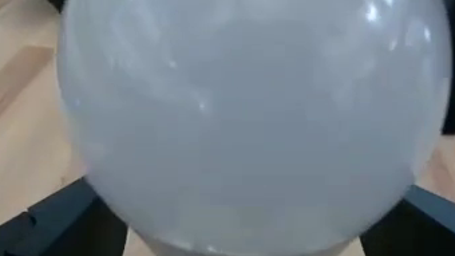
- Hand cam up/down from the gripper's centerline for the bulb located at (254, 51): up
